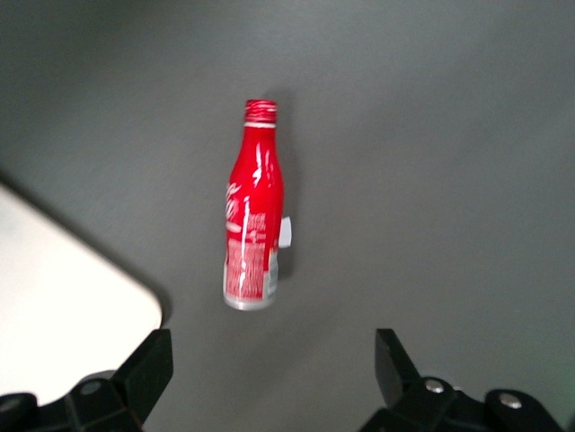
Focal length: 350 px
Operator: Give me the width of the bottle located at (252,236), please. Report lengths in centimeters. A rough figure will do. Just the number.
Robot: 5
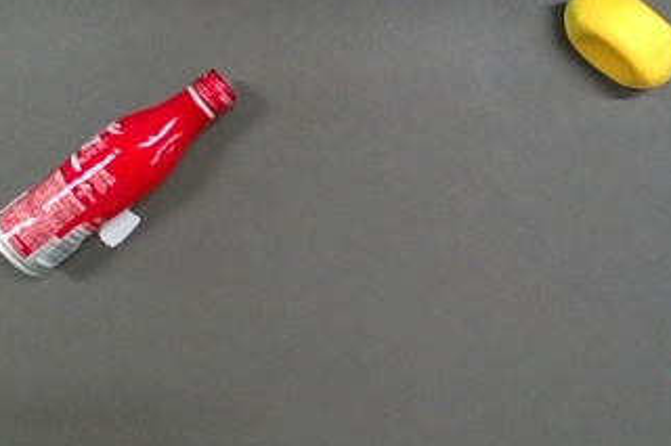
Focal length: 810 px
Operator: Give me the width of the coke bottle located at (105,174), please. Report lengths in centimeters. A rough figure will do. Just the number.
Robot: 5
